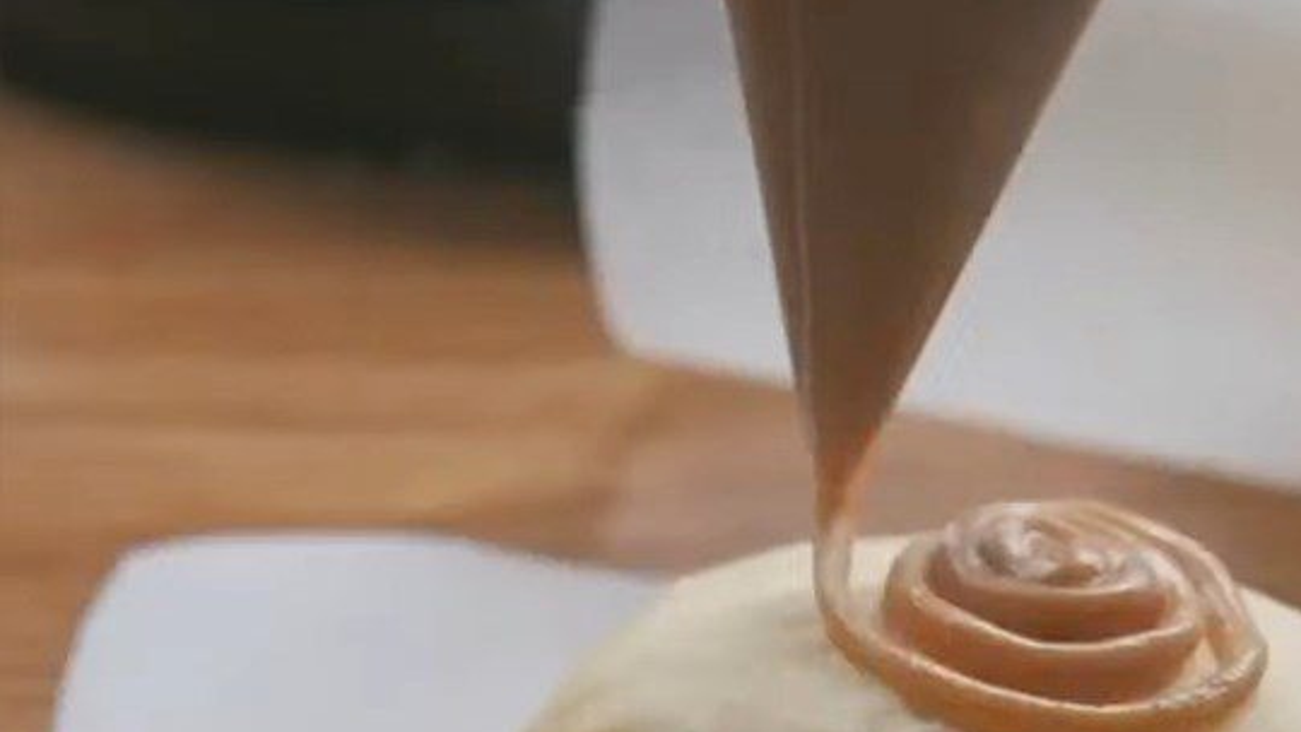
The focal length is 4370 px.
[request] Checking: how far is the icing swirl at <1054, 627> from my camera right now? I need it in centimeters. Roughly is fine.
[reply] 35
